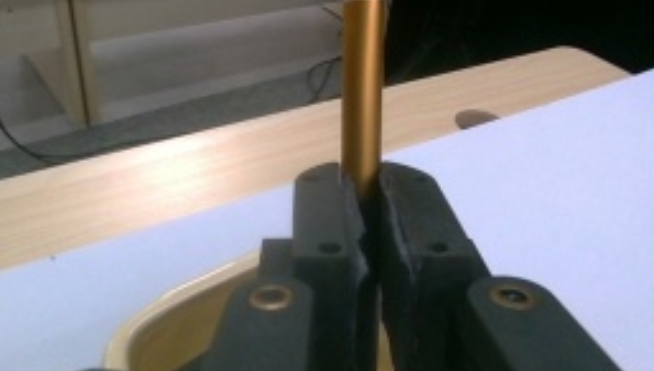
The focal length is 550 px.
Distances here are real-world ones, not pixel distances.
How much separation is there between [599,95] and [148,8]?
1168mm

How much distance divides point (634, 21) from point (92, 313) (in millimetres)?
1176

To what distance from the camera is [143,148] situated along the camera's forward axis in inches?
15.14

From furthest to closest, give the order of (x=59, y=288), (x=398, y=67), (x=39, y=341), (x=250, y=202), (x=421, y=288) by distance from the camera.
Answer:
(x=398, y=67) > (x=250, y=202) > (x=59, y=288) > (x=39, y=341) > (x=421, y=288)

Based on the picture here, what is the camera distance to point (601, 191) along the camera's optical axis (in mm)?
388

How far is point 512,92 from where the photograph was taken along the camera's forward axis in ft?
1.73

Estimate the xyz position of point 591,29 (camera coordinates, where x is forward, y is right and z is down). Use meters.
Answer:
(1.189, 0.565, -0.336)

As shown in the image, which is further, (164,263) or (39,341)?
(164,263)

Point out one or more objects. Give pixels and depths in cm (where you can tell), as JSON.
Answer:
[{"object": "makeup brush", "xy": [360, 62]}, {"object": "cream cup", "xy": [164, 334], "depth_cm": 12.8}]

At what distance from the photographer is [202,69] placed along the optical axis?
1688 mm

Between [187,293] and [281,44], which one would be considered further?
[281,44]

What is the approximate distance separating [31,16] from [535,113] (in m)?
1.15

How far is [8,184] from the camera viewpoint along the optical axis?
1.110 ft

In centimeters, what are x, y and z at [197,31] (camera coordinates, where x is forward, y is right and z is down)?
(161.5, -38.6, -45.7)

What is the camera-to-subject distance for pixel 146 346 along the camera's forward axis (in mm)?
124

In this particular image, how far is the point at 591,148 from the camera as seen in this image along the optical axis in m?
0.43

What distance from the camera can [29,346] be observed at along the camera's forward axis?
23.2cm

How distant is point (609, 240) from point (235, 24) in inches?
59.61
